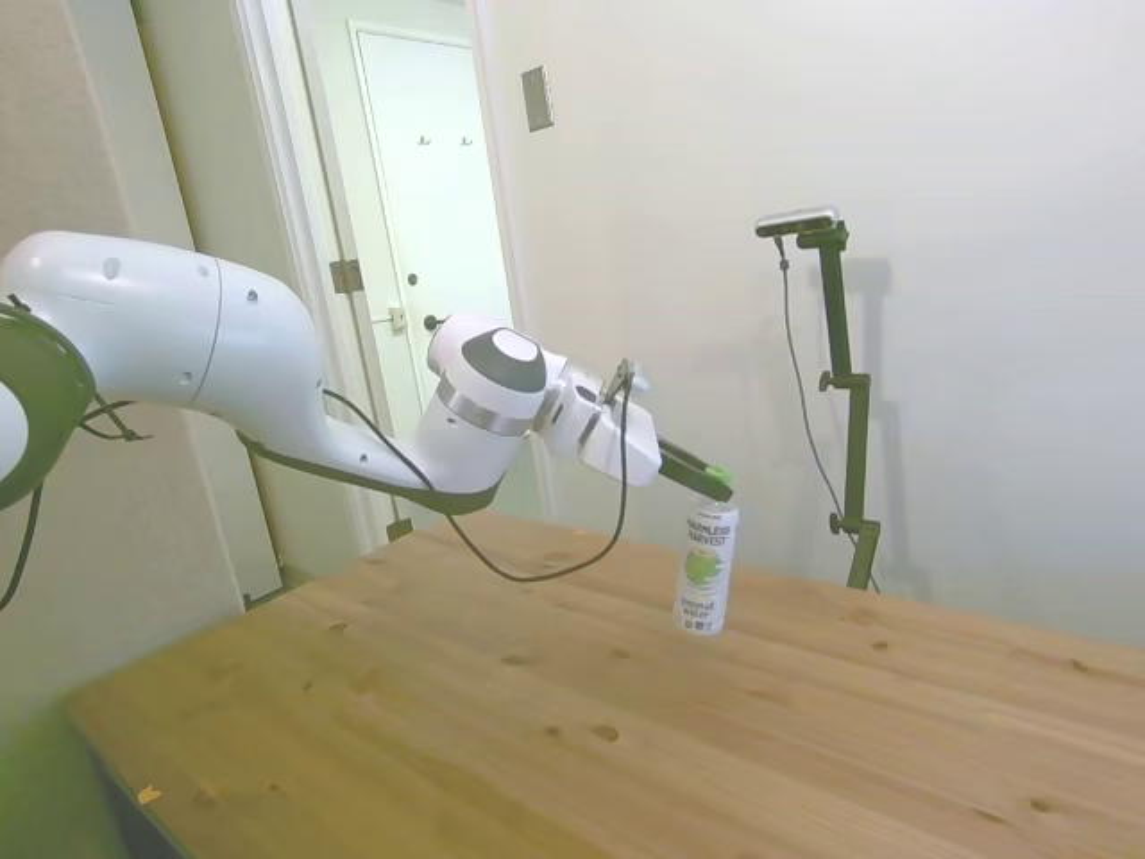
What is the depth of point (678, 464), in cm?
74.5
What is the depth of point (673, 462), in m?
0.743
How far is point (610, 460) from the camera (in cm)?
67.6
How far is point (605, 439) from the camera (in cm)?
67.4
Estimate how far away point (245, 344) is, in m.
0.474
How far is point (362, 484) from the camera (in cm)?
61.9
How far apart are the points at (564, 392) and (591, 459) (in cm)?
8.0
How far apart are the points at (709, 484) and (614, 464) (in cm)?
13.5
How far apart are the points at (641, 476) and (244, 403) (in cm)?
35.3
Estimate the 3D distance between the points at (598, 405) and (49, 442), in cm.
45.6
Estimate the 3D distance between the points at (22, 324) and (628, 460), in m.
0.465
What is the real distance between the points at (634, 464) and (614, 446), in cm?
2.5
